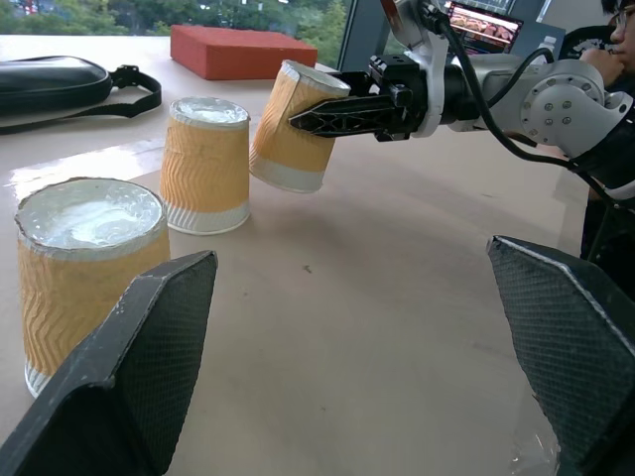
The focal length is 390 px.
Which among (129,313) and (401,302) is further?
(401,302)

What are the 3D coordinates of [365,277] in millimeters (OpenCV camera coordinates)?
(35, 27, 285)

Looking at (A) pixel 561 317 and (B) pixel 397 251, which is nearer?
(A) pixel 561 317

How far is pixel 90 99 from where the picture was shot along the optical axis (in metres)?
0.42

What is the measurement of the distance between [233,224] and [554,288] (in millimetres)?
250

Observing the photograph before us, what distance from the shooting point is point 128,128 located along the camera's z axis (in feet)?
1.35

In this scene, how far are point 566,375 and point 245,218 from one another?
0.26 m

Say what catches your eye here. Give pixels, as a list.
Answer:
- person (623, 29)

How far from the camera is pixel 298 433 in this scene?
17.7 centimetres

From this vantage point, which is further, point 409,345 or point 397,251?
point 397,251

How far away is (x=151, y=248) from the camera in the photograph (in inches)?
6.38

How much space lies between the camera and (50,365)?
165mm

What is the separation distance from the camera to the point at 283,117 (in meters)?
0.29

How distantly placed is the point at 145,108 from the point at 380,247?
0.32 meters

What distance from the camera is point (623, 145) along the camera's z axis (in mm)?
286

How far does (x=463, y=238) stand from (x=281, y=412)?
250 mm

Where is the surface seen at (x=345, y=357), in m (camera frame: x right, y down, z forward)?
(0.016, 0.067, 0.220)

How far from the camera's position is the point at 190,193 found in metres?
0.28
